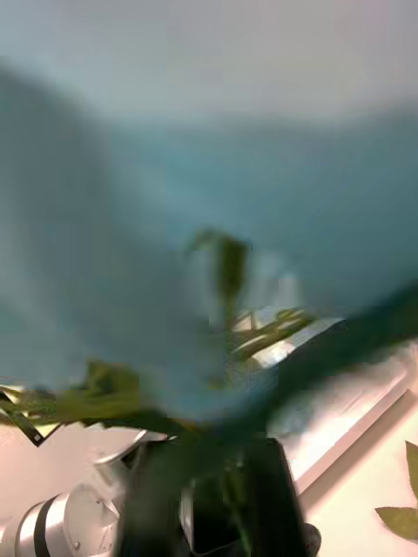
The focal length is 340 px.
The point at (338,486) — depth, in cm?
Maybe 48.4 cm.

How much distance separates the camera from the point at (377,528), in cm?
40.3 cm, roughly.

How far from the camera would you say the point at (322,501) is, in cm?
Depth: 47.8 cm.

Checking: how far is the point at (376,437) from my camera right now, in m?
Approximately 0.508 m.

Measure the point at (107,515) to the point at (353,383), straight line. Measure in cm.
That's roughly 47.1 cm.

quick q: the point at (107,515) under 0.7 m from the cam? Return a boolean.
True

